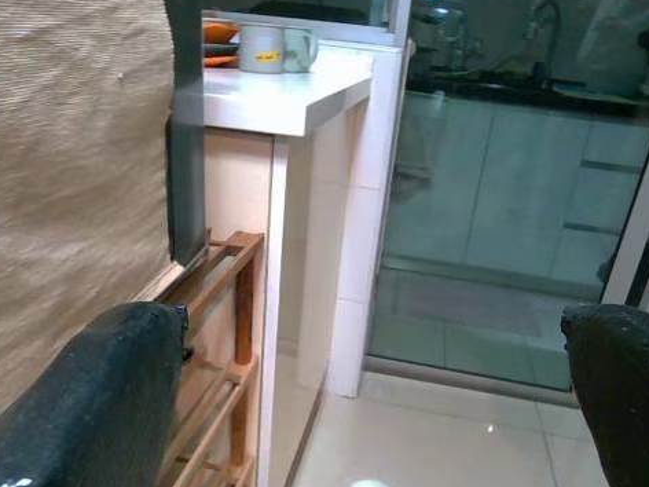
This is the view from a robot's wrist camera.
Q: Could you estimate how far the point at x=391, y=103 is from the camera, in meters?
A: 1.065
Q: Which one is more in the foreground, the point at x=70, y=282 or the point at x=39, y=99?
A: point at x=39, y=99
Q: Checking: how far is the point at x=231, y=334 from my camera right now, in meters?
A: 0.712
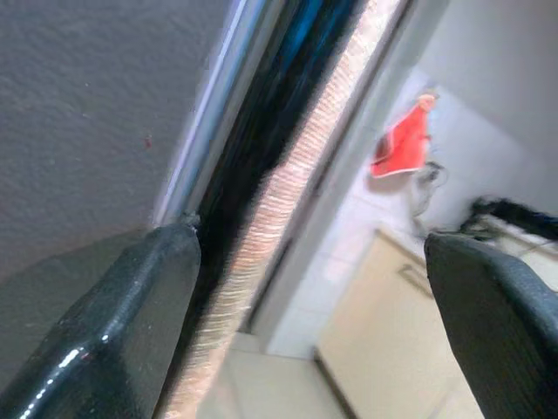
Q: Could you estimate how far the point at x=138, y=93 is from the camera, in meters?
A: 0.082
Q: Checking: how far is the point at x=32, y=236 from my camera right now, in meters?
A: 0.088
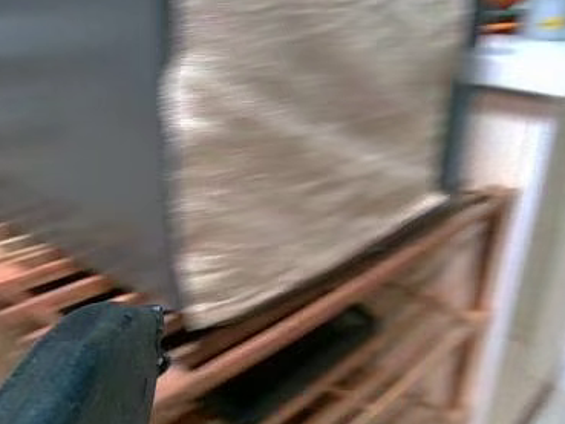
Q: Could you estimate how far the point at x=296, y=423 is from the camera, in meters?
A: 0.646
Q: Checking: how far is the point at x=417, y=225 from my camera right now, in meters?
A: 0.639
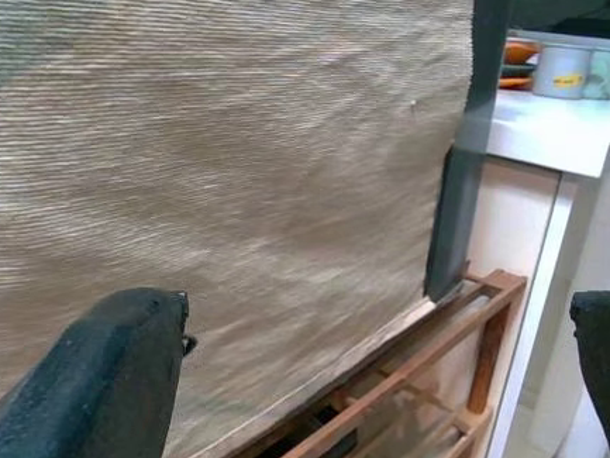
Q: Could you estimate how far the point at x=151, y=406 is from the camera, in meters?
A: 0.082
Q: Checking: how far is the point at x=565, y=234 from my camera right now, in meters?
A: 0.569
